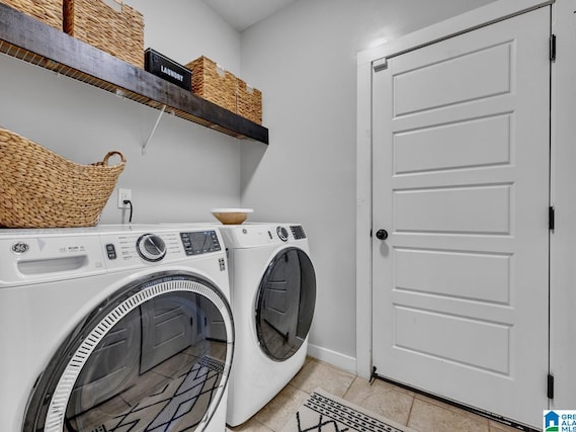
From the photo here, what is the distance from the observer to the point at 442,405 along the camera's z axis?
4.80ft

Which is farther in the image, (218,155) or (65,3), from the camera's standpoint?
(218,155)

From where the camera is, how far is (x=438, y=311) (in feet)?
4.90

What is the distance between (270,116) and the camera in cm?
209

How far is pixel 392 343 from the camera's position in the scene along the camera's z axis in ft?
5.32

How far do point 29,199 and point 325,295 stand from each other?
1.61m

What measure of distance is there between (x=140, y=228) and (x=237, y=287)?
0.46m

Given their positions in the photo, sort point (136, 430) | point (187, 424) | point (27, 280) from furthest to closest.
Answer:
point (187, 424)
point (136, 430)
point (27, 280)

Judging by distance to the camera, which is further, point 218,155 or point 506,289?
point 218,155

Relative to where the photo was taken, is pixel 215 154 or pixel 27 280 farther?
pixel 215 154

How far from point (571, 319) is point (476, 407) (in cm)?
62

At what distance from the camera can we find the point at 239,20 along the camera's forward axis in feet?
7.00

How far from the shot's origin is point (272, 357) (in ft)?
4.38

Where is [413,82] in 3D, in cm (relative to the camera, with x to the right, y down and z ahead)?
(70, -75, 154)

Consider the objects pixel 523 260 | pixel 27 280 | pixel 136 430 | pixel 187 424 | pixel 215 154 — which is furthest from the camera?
pixel 215 154

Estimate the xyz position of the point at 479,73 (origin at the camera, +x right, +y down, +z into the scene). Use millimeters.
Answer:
(946, -709, 1389)

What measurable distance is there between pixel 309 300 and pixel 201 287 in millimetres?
857

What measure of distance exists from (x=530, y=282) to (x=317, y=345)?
4.06 ft

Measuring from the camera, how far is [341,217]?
1.79m

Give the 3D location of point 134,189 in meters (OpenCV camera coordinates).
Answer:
(-0.87, -0.15, 1.50)

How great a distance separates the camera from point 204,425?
952 millimetres

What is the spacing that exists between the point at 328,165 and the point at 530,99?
1.02 m

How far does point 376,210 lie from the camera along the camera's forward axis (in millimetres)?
1657
